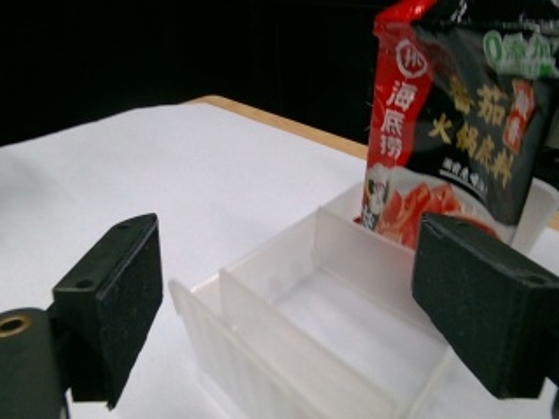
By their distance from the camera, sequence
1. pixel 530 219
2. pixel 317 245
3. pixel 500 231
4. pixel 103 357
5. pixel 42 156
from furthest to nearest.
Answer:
pixel 42 156, pixel 317 245, pixel 530 219, pixel 500 231, pixel 103 357

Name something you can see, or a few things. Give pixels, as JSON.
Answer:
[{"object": "clear plastic divided bin", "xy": [296, 322]}]

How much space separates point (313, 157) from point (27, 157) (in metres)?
0.392

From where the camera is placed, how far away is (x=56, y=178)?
0.454 metres

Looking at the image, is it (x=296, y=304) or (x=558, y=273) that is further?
(x=558, y=273)

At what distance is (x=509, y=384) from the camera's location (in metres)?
0.074

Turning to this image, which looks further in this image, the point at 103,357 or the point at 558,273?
the point at 558,273

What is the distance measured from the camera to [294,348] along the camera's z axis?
8.61 inches

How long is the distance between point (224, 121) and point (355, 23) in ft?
3.979

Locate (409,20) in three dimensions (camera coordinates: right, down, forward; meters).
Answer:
(0.081, -0.118, 0.241)

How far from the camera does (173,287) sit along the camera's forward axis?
0.635ft

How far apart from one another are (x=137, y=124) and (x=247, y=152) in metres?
0.208

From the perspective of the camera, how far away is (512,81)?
0.197 m

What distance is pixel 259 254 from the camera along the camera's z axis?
269mm

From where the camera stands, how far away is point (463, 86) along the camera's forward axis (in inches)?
9.02

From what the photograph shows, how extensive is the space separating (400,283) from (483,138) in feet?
0.360

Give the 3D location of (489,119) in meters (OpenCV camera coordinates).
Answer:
(0.117, -0.050, 0.219)

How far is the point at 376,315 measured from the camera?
0.966 feet
